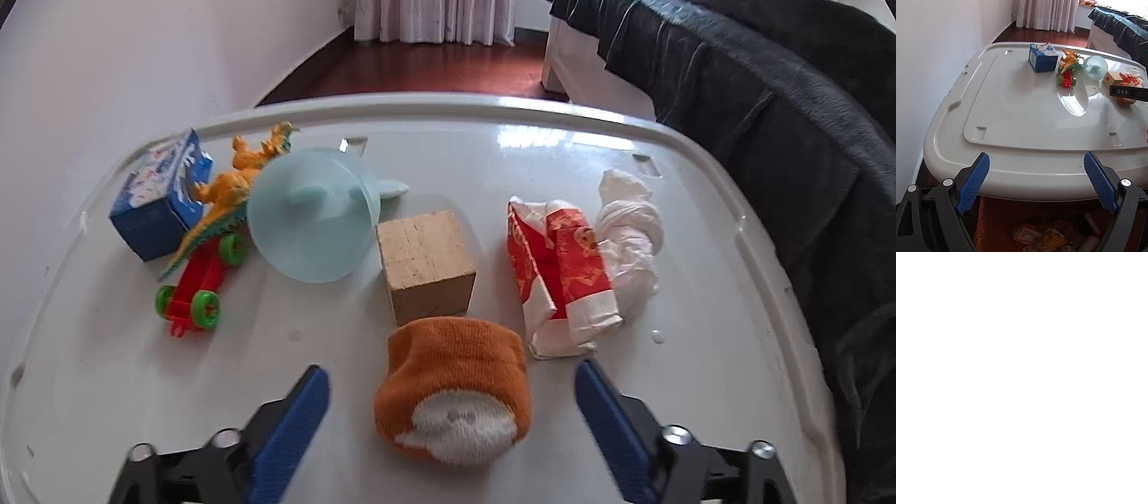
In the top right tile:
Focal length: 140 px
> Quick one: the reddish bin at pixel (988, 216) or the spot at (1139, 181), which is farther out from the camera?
reddish bin at pixel (988, 216)
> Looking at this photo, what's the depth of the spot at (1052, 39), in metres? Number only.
1.366
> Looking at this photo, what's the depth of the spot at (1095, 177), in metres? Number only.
0.083
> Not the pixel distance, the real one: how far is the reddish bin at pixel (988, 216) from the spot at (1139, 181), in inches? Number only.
10.6
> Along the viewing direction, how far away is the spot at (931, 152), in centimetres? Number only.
18.8
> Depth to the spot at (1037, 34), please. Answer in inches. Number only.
57.8
